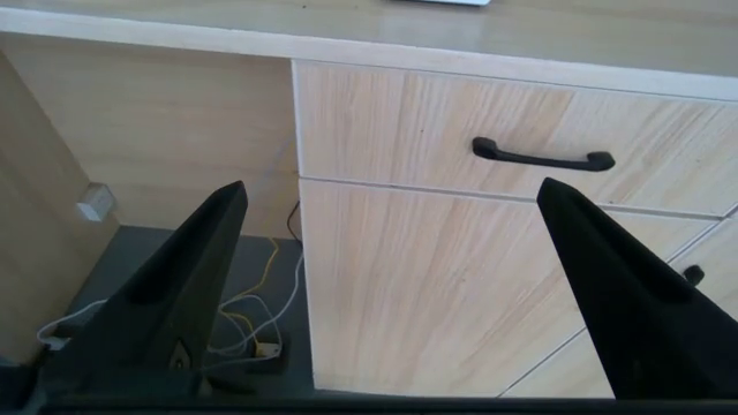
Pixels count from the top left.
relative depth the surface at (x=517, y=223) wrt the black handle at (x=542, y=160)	11 centimeters
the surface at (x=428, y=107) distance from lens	33 centimeters
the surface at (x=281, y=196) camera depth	113 centimeters
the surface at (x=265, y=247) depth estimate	125 centimeters
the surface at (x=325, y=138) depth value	36 centimeters
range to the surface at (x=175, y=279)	8 centimeters
